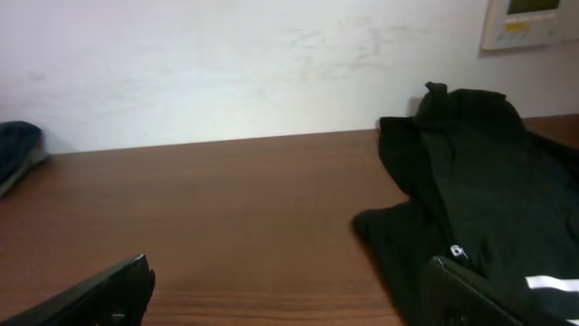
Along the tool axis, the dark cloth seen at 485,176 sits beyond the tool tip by 273 millimetres.
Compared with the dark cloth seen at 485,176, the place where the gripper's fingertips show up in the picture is lower.
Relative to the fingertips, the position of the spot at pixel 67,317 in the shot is lower.
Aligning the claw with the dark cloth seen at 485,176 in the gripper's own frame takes 260 millimetres to the right and 105 millimetres down.
